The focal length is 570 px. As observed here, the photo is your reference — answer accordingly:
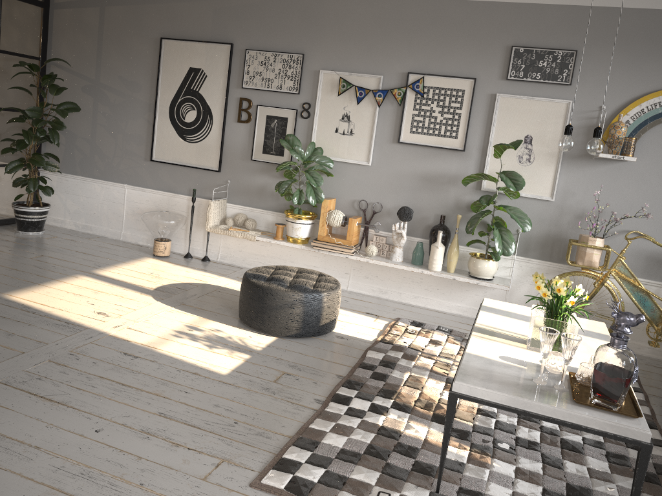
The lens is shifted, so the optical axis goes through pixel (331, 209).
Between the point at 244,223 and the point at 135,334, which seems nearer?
the point at 135,334

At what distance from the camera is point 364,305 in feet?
15.9

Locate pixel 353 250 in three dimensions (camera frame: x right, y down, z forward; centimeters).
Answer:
(19, 36, 496)

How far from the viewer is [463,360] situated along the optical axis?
2.51 metres

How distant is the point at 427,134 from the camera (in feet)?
16.1

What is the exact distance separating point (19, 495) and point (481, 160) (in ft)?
12.8

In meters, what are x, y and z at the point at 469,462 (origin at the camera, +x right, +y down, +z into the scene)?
(0.63, 1.16, 2.60)

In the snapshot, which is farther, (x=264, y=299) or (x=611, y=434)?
(x=264, y=299)

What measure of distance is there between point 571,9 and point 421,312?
8.89ft

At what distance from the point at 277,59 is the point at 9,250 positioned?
2.98 m

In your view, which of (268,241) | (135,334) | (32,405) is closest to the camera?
(32,405)

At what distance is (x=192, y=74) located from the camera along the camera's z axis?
221 inches

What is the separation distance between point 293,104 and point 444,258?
1968mm

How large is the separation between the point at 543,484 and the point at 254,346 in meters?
1.87

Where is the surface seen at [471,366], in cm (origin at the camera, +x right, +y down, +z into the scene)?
(60, 68, 245)

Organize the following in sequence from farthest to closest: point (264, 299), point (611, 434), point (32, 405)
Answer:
point (264, 299), point (32, 405), point (611, 434)

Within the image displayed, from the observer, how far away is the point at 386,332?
4199 mm

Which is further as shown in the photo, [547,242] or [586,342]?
[547,242]

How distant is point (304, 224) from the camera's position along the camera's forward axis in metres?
5.05

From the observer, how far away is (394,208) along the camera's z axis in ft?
16.6

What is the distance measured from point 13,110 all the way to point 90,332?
137 inches

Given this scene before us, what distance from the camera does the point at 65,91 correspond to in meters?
6.17

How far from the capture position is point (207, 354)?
345cm
